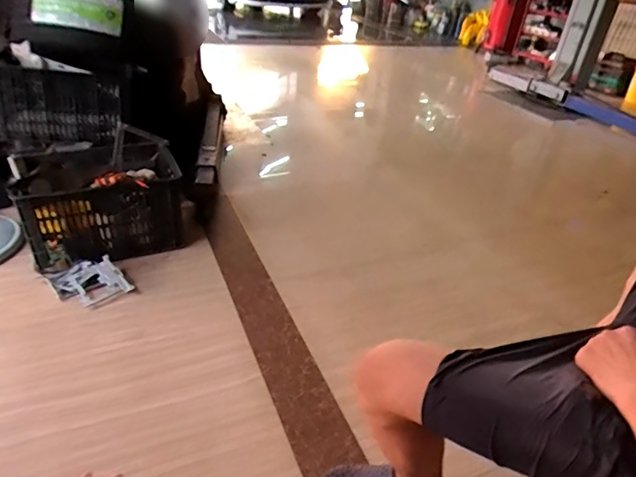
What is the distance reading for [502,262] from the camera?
1905mm

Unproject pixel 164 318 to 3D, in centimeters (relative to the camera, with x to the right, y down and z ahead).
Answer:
(-45.9, 24.0, 134.6)

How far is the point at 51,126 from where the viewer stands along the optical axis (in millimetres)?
1774

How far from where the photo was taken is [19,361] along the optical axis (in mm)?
1159

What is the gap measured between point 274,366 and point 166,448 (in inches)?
13.36

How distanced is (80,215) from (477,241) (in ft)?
5.296

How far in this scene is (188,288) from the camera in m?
1.447

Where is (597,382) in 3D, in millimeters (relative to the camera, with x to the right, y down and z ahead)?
(344, 178, 556)

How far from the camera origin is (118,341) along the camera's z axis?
4.104 feet

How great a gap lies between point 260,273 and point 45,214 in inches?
27.48

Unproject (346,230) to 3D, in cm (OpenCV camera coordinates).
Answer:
(13.3, -3.9, 208.7)

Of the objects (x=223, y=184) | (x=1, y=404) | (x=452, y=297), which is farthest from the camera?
(x=223, y=184)

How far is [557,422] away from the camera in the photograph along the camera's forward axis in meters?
0.529

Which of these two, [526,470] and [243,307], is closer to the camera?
[526,470]

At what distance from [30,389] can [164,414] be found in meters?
0.344

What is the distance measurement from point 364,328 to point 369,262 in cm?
43.3

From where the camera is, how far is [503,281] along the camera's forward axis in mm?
1758

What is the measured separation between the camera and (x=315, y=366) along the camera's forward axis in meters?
1.244

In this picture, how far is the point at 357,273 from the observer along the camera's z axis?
5.455ft

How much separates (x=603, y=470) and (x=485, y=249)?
155.2 centimetres

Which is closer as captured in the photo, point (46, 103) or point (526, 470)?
point (526, 470)

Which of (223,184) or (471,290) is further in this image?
(223,184)

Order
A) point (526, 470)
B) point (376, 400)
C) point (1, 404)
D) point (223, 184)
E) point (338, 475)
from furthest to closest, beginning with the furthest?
point (223, 184)
point (1, 404)
point (338, 475)
point (376, 400)
point (526, 470)
